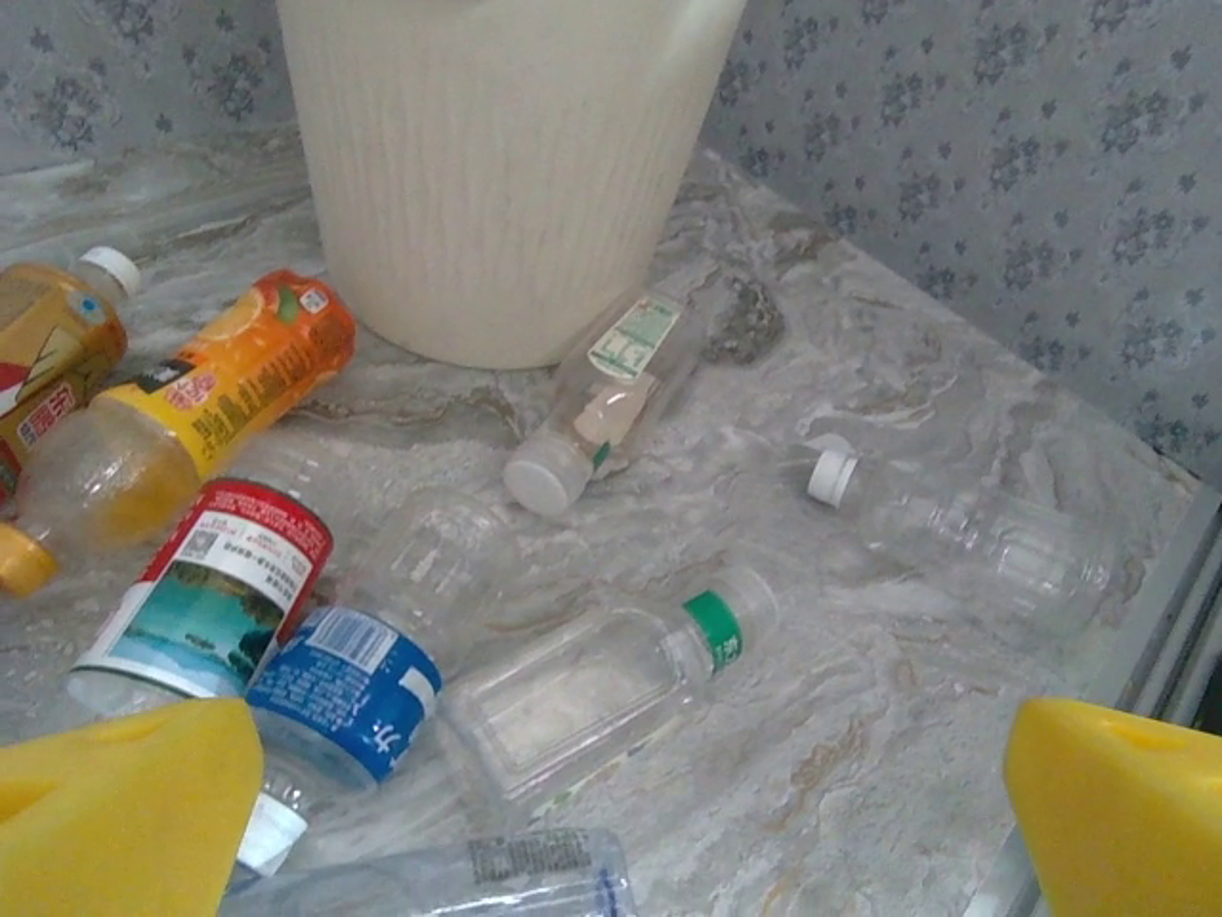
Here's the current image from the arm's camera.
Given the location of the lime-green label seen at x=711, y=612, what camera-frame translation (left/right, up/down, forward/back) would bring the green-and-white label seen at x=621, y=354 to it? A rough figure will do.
4 cm to the right, 13 cm down, 8 cm back
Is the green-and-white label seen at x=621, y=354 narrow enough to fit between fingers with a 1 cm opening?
No
